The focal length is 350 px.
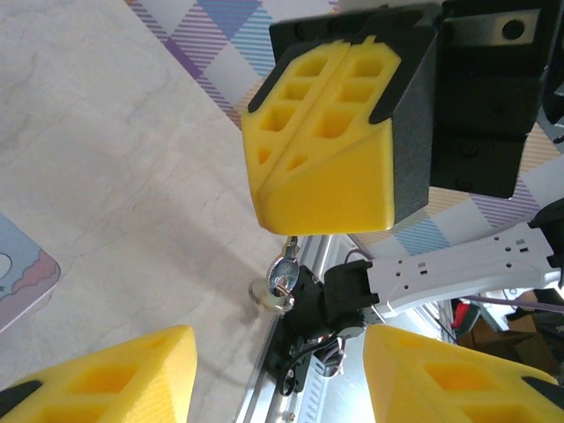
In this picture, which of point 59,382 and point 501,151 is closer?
point 59,382

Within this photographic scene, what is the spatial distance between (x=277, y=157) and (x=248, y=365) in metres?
0.403

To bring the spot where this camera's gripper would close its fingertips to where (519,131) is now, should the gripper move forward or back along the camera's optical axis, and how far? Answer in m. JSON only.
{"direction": "forward", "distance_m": 0.024}

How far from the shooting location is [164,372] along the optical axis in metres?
0.069

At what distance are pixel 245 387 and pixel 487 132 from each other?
0.398m

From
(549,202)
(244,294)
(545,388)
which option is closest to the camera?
(545,388)

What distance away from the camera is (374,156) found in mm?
87

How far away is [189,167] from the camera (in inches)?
20.56

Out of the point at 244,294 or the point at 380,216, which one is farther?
the point at 244,294

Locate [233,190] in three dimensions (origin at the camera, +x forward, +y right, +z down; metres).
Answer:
(0.571, -0.071, -0.036)

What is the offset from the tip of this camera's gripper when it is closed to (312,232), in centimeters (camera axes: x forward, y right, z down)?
(0.4, 0.9, -3.0)

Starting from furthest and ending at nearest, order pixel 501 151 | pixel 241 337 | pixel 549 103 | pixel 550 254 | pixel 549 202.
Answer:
1. pixel 549 202
2. pixel 241 337
3. pixel 550 254
4. pixel 549 103
5. pixel 501 151

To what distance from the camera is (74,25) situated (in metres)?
0.487

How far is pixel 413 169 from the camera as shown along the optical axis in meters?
0.103

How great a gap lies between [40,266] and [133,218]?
0.163 m

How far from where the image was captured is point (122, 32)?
1.817 ft

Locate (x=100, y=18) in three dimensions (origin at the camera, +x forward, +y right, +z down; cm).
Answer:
(53.2, -27.4, -30.1)

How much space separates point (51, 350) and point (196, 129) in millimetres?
380

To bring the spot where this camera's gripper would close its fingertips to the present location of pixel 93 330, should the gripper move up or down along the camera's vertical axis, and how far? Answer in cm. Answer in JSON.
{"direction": "down", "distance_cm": 7.8}

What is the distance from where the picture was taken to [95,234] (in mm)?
373

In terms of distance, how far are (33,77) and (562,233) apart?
24.27 inches

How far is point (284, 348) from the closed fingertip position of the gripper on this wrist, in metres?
0.414

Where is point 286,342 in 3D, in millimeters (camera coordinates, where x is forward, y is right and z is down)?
(486, 14, 182)

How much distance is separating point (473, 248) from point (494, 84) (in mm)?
335

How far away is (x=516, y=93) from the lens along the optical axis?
0.365ft

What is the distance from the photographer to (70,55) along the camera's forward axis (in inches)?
18.03

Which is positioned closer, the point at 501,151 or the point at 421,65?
the point at 421,65
